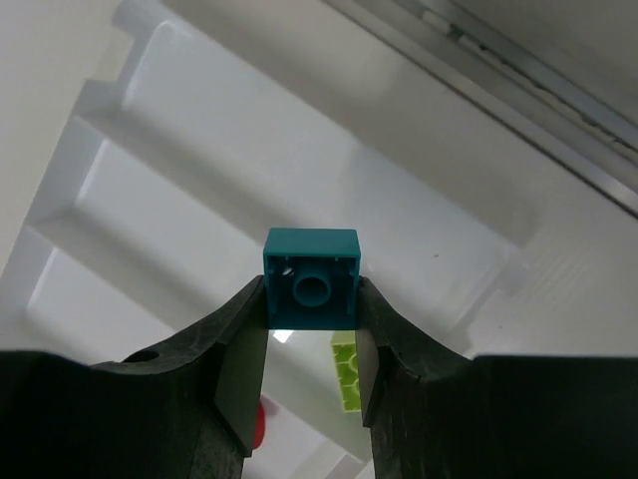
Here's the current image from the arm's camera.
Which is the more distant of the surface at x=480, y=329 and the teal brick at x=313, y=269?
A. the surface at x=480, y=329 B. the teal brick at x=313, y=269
A
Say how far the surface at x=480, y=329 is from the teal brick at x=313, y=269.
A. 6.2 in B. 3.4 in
A
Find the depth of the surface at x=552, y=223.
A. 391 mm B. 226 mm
B
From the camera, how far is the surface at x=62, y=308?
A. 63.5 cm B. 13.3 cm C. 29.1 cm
C
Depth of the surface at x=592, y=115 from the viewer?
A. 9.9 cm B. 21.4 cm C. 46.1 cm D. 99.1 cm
B
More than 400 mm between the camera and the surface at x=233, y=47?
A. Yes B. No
B
